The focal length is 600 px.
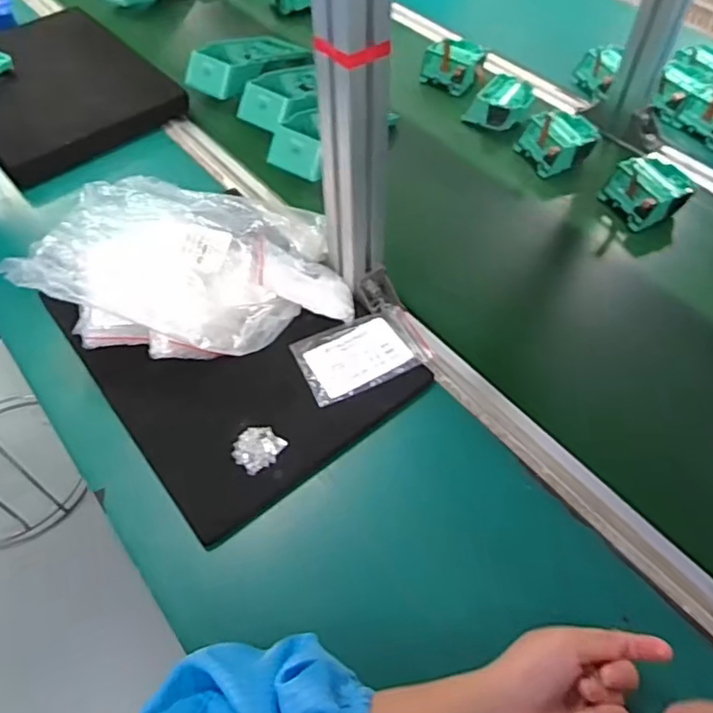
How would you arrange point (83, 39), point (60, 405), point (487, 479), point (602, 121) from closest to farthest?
point (487, 479) → point (60, 405) → point (602, 121) → point (83, 39)

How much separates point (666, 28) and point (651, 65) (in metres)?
0.043

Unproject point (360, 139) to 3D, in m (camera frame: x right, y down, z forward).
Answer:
(0.003, -0.173, 0.476)

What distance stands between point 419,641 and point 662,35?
695 millimetres

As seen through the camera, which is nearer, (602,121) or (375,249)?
(375,249)

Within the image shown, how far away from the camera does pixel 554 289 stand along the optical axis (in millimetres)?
641

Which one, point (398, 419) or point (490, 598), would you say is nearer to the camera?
point (490, 598)

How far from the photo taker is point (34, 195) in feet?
2.464

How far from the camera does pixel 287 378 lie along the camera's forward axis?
0.552m

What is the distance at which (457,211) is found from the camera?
0.690m

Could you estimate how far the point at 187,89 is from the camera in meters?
0.820

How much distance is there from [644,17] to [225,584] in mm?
737

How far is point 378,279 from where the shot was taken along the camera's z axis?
606 mm

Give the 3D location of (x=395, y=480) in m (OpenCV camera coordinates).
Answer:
(0.033, 0.105, 0.505)

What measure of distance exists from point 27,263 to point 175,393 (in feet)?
0.566

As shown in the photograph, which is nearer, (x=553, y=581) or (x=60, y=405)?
(x=553, y=581)

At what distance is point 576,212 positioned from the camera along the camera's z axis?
2.322 feet

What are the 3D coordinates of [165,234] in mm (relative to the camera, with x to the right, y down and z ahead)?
(-189, -121, 591)

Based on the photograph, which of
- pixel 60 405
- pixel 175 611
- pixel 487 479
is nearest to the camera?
pixel 175 611

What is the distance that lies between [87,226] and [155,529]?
30.7cm

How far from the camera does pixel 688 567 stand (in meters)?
0.456

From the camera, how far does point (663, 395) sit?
0.589 metres

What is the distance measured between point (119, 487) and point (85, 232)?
253mm
